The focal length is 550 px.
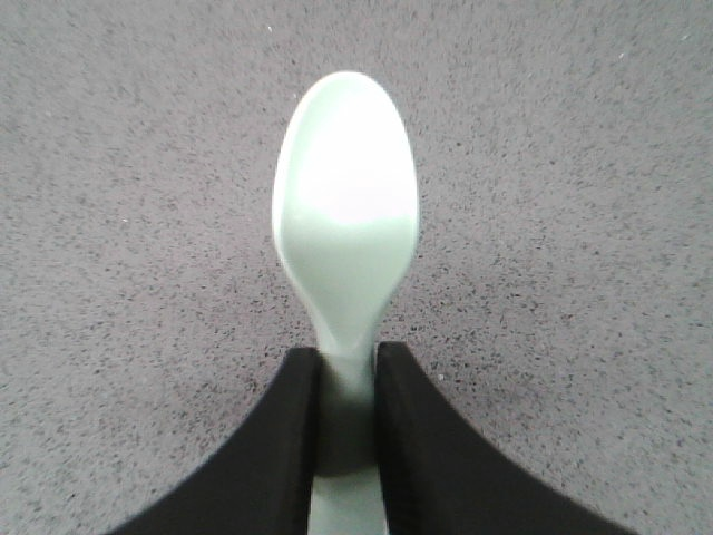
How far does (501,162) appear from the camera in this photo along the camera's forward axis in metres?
0.383

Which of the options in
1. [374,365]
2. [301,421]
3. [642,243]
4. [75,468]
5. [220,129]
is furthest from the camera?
[220,129]

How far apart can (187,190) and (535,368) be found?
254 millimetres

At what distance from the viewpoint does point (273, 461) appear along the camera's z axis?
0.074 meters

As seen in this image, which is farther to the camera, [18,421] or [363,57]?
[363,57]

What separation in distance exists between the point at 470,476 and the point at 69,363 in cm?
33.2

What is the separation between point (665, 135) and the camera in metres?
0.386

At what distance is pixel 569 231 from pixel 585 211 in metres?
0.019

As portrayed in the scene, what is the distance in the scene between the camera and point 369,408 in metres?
0.117

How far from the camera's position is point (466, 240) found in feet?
1.192

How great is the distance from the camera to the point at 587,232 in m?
0.362

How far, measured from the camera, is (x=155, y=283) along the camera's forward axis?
0.359m

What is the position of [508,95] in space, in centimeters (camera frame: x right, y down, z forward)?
(11.9, -10.7, 40.1)

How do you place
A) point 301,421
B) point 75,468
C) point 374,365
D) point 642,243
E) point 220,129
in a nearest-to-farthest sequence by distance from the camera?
point 301,421, point 374,365, point 75,468, point 642,243, point 220,129

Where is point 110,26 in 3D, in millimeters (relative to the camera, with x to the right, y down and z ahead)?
(-181, -169, 431)

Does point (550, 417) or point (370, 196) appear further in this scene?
point (550, 417)

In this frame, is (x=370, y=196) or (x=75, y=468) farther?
(x=75, y=468)

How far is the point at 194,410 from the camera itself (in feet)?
1.084

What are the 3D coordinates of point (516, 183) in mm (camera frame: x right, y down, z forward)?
(117, -41, 376)

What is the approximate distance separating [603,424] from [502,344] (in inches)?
2.74

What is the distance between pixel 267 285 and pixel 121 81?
0.646 ft

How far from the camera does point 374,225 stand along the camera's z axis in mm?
120

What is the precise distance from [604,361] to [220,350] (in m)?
0.233
